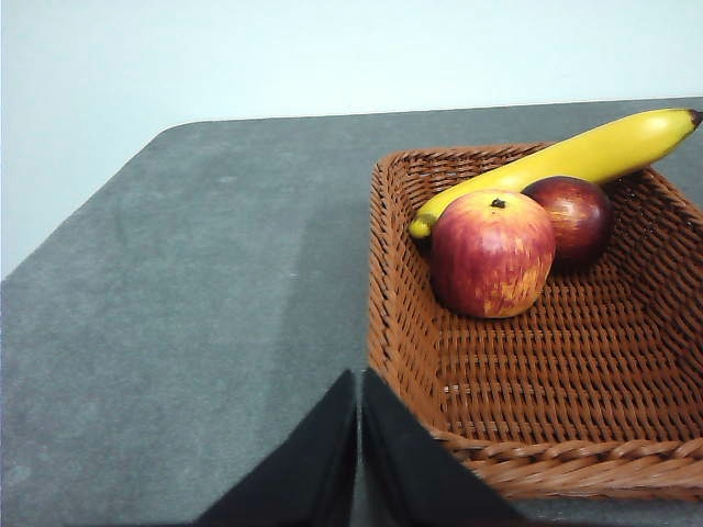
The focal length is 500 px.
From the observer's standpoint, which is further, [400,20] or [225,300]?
[400,20]

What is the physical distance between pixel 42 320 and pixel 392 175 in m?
0.26

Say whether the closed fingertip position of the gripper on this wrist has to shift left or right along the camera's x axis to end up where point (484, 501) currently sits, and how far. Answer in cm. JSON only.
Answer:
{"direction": "right", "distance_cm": 1.7}

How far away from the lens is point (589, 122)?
624 mm

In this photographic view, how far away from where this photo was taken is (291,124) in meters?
0.69

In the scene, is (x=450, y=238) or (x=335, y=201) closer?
(x=450, y=238)

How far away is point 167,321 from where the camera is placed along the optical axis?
1.092 feet

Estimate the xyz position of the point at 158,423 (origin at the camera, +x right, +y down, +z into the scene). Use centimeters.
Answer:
(-10.5, 8.3, 26.2)

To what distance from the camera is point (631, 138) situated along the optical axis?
33.0cm

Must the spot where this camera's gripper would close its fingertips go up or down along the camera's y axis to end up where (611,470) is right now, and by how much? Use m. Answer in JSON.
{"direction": "down", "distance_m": 0.038}

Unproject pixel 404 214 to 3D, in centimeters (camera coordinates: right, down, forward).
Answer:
(3.2, -3.5, 35.5)

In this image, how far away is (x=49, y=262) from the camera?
402mm

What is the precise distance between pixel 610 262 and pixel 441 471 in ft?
1.04

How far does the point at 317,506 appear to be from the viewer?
73 mm

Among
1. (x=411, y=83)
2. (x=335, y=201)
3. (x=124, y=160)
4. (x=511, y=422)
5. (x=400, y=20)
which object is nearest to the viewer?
(x=511, y=422)

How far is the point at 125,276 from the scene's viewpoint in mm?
381

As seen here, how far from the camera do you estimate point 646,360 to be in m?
0.27

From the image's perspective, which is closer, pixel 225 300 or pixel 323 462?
pixel 323 462

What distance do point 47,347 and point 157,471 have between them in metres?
0.14

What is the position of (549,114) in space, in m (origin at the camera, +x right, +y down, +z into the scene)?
(0.249, -0.196, 0.658)

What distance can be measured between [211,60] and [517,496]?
65.5 cm

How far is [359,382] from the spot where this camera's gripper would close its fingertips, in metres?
0.16

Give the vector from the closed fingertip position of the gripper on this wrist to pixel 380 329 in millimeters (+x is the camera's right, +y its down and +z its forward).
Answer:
(8, 0, 100)

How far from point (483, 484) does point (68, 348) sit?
31.4 cm

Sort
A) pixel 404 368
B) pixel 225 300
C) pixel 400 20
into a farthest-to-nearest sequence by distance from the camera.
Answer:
pixel 400 20, pixel 225 300, pixel 404 368

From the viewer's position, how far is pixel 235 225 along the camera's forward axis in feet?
1.45

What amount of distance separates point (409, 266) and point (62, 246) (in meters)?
0.31
